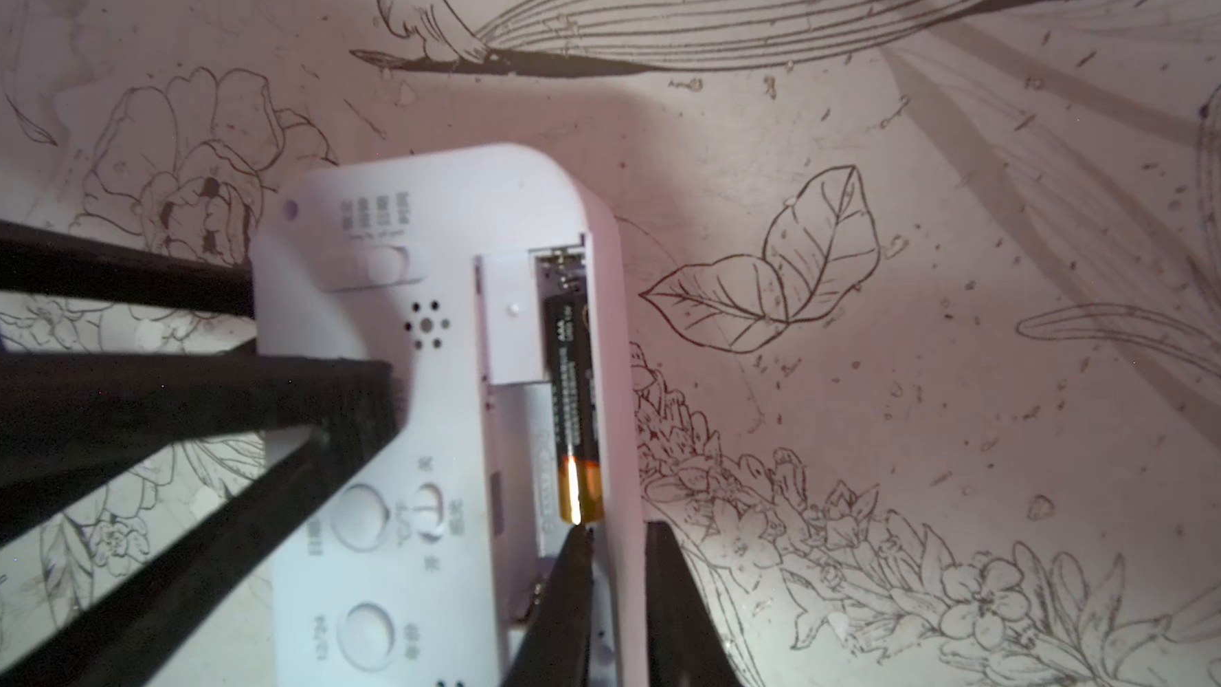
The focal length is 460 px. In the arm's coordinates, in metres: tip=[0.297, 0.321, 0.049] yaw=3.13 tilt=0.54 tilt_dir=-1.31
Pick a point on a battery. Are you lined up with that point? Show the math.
Battery: at (562, 306)
Where the gripper would land: (620, 552)
Error right in the image ≈ -0.012 m
Error up in the image ≈ 0.047 m
Image right, in the arm's axes = (cos(yaw), sin(yaw)) = (cos(3.13), sin(3.13)) = (-1.000, 0.012)
Image up, in the arm's axes = (-sin(yaw), cos(yaw)) = (-0.012, -1.000)
Move = error right × image right + error up × image up = -0.012 × (-1.000, 0.012) + 0.047 × (-0.012, -1.000) = (0.011, -0.047) m
Target = tip + move = (0.297, 0.321) + (0.011, -0.047) = (0.308, 0.274) m
Distance to move = √(0.011² + (-0.047)²) = 0.048 m
Lined up (within 0.02 m)? 0.048 ≥ 0.02, so no
